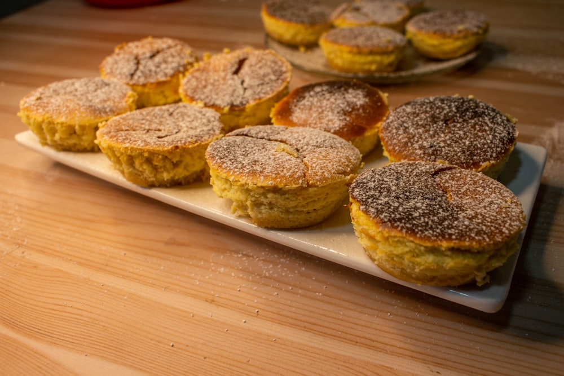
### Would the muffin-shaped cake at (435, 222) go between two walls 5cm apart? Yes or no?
No

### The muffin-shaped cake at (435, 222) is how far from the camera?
32.9cm

